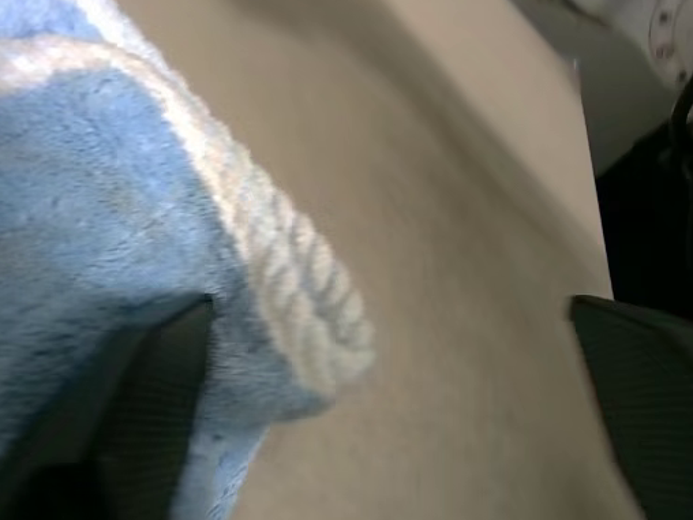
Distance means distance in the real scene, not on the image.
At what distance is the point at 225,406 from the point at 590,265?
28.3cm

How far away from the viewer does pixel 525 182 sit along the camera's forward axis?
324 mm

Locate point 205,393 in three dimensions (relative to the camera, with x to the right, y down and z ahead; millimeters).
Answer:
(-24, 23, 91)

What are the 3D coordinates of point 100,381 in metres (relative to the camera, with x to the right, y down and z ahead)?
(-0.029, 0.014, 0.063)

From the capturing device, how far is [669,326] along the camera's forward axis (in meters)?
0.076

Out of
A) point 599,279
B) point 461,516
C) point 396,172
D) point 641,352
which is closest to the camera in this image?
point 641,352

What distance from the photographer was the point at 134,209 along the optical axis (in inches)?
3.59

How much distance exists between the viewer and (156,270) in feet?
0.298

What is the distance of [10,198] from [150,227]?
0.84 inches

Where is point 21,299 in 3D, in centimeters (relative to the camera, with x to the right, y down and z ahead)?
(-4.7, 0.6, 7.6)

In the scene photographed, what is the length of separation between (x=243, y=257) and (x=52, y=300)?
33 mm

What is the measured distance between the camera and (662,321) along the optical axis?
3.10 inches

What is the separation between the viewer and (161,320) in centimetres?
7.4

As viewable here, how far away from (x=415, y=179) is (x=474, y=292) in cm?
5.8

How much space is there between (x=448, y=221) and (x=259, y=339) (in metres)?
0.160

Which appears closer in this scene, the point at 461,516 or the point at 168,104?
the point at 168,104

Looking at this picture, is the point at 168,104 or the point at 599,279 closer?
the point at 168,104

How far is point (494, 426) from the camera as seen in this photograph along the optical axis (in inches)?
7.52

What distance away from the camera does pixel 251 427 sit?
0.100m

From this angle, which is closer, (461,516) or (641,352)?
(641,352)

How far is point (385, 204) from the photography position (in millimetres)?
218

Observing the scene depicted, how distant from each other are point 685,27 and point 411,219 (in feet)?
0.411

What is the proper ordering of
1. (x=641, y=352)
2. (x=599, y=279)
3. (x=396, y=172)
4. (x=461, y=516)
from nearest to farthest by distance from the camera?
(x=641, y=352) → (x=461, y=516) → (x=396, y=172) → (x=599, y=279)
